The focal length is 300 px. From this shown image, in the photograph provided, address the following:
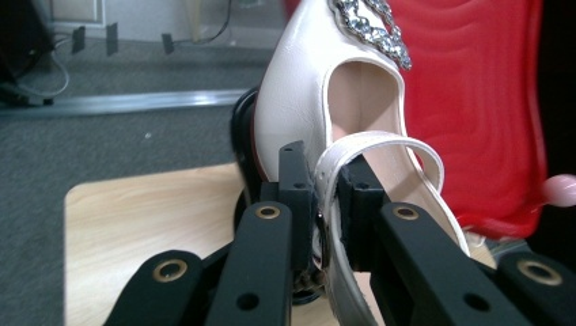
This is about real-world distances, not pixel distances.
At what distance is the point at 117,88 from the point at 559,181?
148.5 cm

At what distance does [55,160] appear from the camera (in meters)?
1.09

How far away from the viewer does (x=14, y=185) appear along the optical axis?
1016 millimetres

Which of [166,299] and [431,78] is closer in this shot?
[166,299]

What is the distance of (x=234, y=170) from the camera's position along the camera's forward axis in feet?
1.89

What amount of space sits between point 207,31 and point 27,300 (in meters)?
1.41

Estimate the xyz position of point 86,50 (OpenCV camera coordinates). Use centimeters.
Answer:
(-93.0, -51.8, 134.7)

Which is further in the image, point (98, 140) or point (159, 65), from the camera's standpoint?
point (159, 65)

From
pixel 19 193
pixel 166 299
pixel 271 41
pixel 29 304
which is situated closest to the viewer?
pixel 166 299

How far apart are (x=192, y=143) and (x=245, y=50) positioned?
679 mm

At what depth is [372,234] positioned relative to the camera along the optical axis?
0.269ft

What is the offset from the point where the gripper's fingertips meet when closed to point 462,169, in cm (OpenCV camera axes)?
(16.0, -0.2, 17.1)

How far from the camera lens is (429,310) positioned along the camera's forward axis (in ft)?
0.17

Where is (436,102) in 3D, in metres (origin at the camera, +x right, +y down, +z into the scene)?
(0.138, -0.056, 0.273)

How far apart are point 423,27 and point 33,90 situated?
1496 mm

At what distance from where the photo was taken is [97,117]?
1.22 meters

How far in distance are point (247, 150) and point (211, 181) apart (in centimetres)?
20.1

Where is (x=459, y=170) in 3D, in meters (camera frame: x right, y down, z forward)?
(0.166, 0.007, 0.284)

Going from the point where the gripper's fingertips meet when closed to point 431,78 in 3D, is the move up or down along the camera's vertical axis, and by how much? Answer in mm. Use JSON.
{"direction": "up", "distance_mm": 86}

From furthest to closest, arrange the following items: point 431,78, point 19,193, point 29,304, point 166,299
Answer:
point 19,193, point 29,304, point 431,78, point 166,299

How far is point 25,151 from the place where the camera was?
1.08 metres

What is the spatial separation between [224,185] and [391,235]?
508mm

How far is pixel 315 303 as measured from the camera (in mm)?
503

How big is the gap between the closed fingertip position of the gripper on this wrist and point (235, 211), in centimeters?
44.2

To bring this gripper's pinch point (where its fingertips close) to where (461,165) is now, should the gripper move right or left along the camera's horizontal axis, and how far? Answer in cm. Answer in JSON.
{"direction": "right", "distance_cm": 15.8}

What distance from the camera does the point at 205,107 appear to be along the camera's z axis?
4.594ft

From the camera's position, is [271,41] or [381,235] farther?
[271,41]
